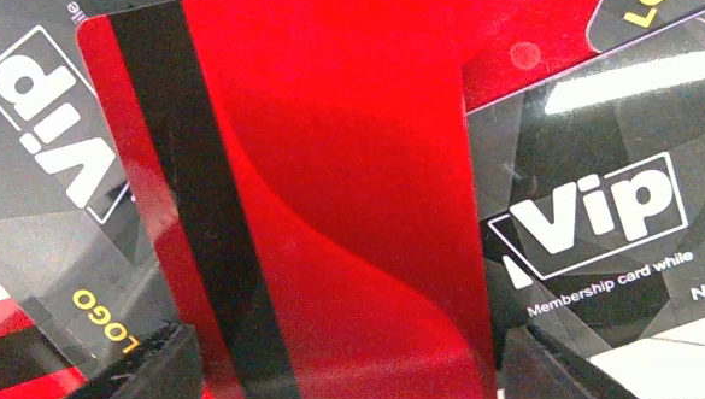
Quick check: how far is the red card located at 315,177 from point 147,224? In metres, please. Reply in plain English.
Answer: The direct distance between the red card located at 315,177 and point 147,224 works out to 0.029 m.
How far does the camera sit from the black Vip card located at 603,206? In metres, please. Reply in plain English.
Answer: The photo places the black Vip card located at 603,206 at a depth of 0.087 m.
camera to the red card located at 315,177 distance pls
In metres, please. Reply in plain English.
Answer: Along the camera's viewing axis, the red card located at 315,177 is 0.082 m out.
Depth reading at point 147,224? In metres, please. Reply in plain English.
Answer: Point 147,224 is at a depth of 0.086 m.
depth from camera for point 121,63
In metres, please. Reply in plain English.
Answer: In this image, the depth of point 121,63 is roughly 0.075 m.
Checking: how far is point 512,13 from my camera right now? In metres, please. Reply in plain English.
Answer: Point 512,13 appears at a camera distance of 0.074 m.
Where along the depth axis is point 5,106, counting from the camera? In metres, please. Reply in plain English.
Answer: The distance from the camera to point 5,106 is 0.081 m.
